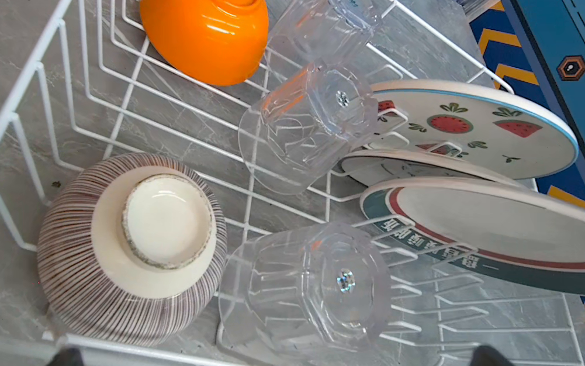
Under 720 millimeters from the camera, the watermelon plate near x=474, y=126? Yes
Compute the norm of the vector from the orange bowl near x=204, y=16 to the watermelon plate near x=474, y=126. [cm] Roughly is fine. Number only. 23
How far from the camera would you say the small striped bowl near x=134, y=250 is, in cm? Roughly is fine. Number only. 20
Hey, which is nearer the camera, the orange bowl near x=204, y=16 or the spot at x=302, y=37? orange bowl near x=204, y=16
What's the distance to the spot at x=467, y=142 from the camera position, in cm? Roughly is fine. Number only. 34
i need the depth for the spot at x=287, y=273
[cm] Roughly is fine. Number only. 23
